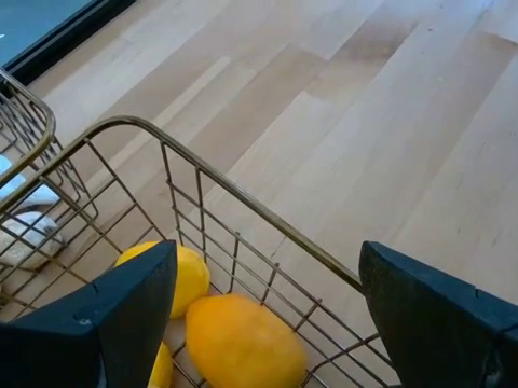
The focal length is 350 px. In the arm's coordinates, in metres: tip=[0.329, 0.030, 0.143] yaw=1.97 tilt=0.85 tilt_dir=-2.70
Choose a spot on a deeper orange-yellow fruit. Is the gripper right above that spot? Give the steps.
Deeper orange-yellow fruit: pixel (246, 350)
Going straight down, the gripper lands at: (252, 318)
Offset right in the picture ~ -0.004 m
Offset up in the picture ~ -0.018 m
Picture right, in the arm's axes = (cos(yaw), sin(yaw)) = (cos(1.97), sin(1.97)) = (-0.389, 0.921)
Picture up, in the arm's axes = (-sin(yaw), cos(yaw)) = (-0.921, -0.389)
Move = offset right * picture right + offset up * picture up = -0.004 * (-0.389, 0.921) + (-0.018) * (-0.921, -0.389) = (0.018, 0.003) m
Target = tip + move = (0.329, 0.030) + (0.018, 0.003) = (0.347, 0.033) m
Distance to move = sqrt(0.018**2 + 0.003**2) = 0.018 m
Lined up (within 0.02 m)? 0.018 < 0.02, so yes
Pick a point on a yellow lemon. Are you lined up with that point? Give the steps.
Yellow lemon: pixel (193, 278)
Going straight down, the gripper lands at: (252, 318)
Offset right in the picture ~ -0.037 m
Offset up in the picture ~ 0.025 m
Picture right, in the arm's axes = (cos(yaw), sin(yaw)) = (cos(1.97), sin(1.97)) = (-0.389, 0.921)
Picture up, in the arm's axes = (-sin(yaw), cos(yaw)) = (-0.921, -0.389)
Move = offset right * picture right + offset up * picture up = -0.037 * (-0.389, 0.921) + 0.025 * (-0.921, -0.389) = (-0.009, -0.044) m
Target = tip + move = (0.329, 0.030) + (-0.009, -0.044) = (0.320, -0.014) m
Distance to move = sqrt((-0.009)**2 + (-0.044)**2) = 0.045 m
Lined up (within 0.02 m)? 0.045 >= 0.02, so no
